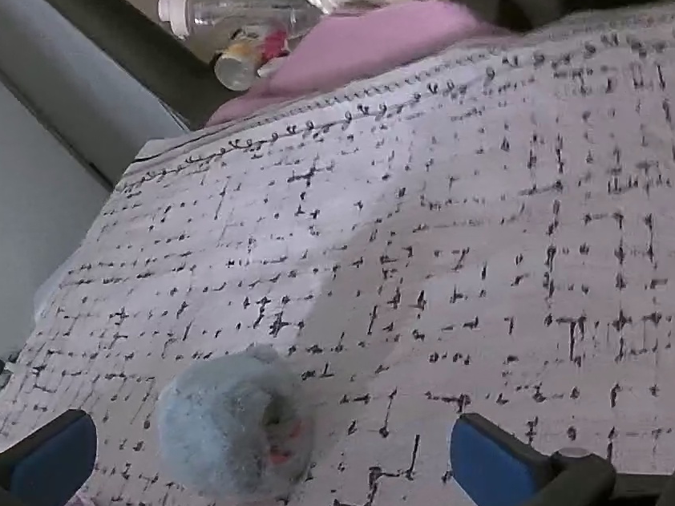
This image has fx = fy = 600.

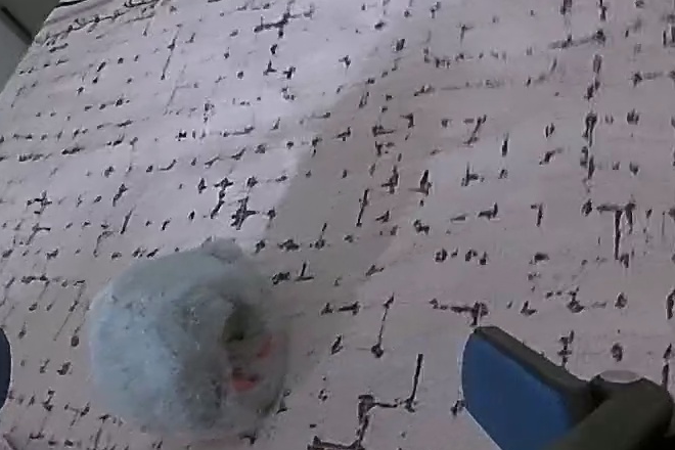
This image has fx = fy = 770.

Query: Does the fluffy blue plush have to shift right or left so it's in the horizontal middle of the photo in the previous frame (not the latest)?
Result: right
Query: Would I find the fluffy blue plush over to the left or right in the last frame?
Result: left
